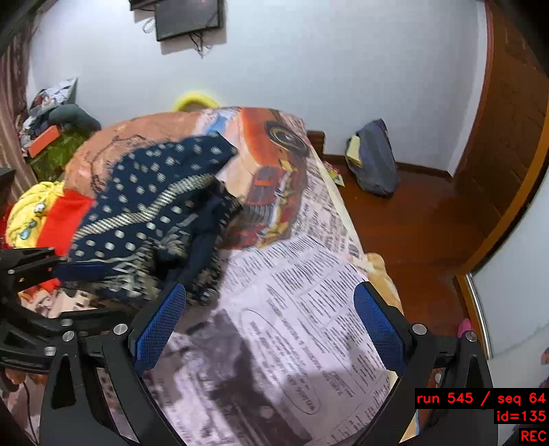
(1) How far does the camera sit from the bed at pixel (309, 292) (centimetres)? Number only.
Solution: 22.6
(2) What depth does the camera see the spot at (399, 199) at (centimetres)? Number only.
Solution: 115.4
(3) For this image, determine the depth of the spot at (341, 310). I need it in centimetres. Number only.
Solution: 20.8
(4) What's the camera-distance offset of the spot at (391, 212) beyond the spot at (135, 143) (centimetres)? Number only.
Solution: 59.8
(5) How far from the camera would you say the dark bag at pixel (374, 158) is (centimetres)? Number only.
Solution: 108.9
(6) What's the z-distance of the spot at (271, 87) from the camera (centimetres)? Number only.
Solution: 103.2
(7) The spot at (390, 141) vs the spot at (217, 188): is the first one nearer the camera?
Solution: Nope
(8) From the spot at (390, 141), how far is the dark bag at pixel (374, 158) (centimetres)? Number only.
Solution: 34.1
